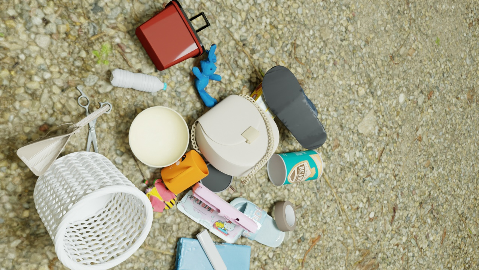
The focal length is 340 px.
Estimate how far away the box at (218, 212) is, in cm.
92.3
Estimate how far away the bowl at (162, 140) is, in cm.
87.2
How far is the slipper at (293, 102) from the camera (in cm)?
100.9
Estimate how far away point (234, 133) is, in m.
0.879
